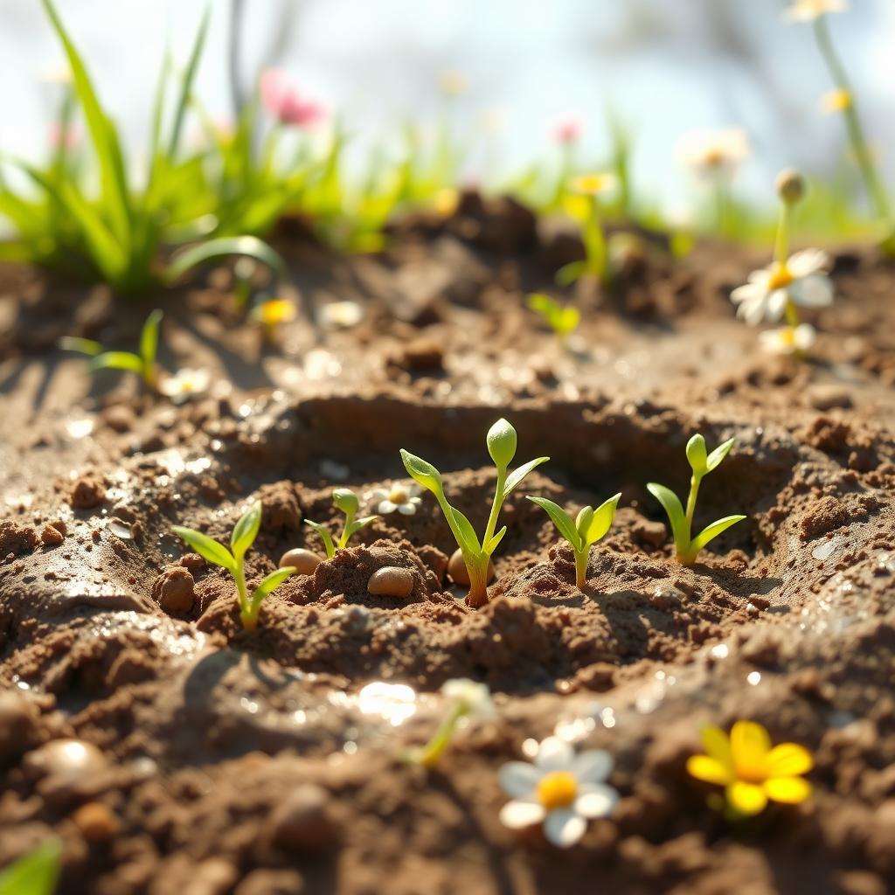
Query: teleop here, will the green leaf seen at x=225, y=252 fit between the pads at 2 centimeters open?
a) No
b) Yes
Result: b)
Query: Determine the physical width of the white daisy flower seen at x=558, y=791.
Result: 2.0 centimeters
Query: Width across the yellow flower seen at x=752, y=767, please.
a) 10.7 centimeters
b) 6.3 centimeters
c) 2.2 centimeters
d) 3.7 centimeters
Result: c)
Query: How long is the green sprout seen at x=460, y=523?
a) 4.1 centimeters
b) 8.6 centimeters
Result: a)
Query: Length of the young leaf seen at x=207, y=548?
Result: 1.5 centimeters
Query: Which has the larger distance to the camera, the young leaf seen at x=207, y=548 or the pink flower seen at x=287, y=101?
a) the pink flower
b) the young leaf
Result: a)
